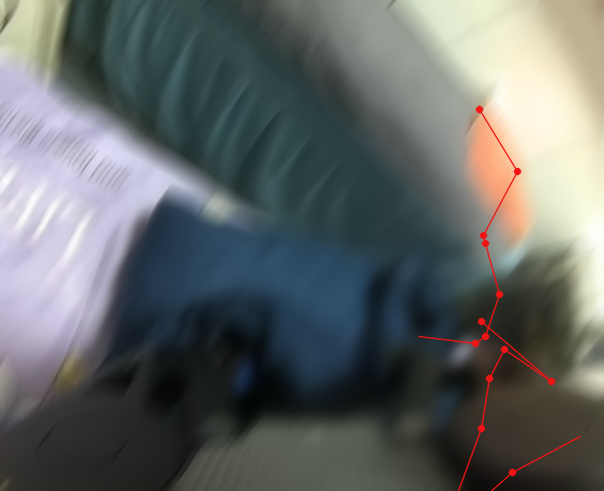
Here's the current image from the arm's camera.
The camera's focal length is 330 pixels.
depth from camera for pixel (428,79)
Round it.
73 cm

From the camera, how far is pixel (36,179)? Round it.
18 cm

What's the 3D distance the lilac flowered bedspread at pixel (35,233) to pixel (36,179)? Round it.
4 cm

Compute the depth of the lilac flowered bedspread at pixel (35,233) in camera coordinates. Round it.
17 cm

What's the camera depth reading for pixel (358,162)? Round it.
66 cm

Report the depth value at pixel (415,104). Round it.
63 cm

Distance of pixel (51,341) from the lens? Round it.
16 cm

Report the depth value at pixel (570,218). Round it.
115 cm

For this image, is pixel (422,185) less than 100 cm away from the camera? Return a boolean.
True

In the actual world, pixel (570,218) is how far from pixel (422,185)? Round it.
113 cm

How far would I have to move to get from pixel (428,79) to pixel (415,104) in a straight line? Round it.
18 cm

